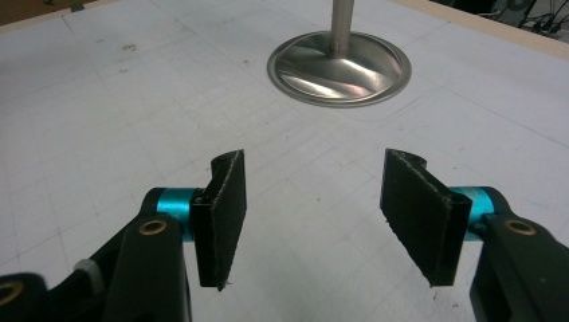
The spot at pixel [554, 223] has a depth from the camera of 0.179 meters.
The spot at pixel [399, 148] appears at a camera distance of 0.227 meters.
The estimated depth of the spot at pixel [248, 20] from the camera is 0.394 meters.
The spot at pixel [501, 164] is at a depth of 0.211 meters.
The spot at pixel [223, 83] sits 0.298 meters from the camera.
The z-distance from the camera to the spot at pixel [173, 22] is 0.403 meters.
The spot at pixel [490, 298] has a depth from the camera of 0.067 meters.
